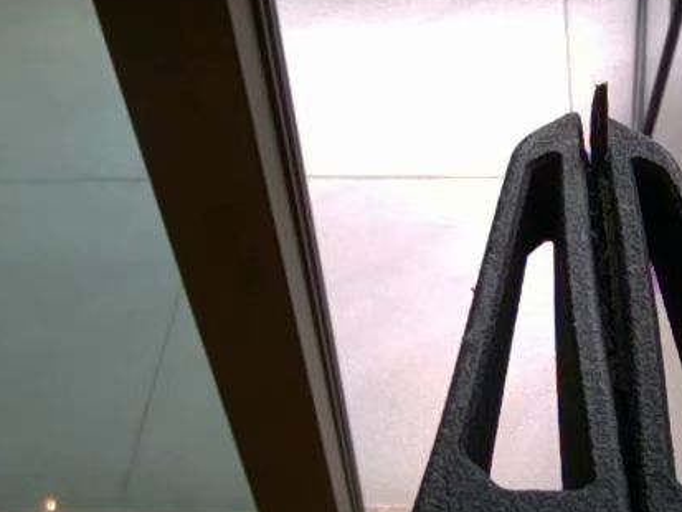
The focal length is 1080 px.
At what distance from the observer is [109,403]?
0.947 metres

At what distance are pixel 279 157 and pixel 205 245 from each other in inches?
2.92

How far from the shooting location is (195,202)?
2.261 ft

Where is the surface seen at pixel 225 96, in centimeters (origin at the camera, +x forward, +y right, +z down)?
(62.0, -6.3, -8.9)

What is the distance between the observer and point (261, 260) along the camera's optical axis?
0.726 m

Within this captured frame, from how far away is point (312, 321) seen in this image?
842 millimetres

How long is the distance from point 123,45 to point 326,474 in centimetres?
46.7

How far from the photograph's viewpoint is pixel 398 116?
72.26 inches

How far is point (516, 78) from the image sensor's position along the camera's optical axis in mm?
1868

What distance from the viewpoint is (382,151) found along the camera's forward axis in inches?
70.24

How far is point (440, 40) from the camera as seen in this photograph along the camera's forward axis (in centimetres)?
196.2

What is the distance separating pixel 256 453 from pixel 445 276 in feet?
2.341

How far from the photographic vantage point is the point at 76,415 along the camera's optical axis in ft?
3.174

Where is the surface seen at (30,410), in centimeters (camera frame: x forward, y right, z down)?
(97.4, -26.2, 13.2)

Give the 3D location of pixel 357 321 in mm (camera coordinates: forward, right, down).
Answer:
(1550, 27, 94)

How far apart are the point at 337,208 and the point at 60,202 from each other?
97.2 centimetres
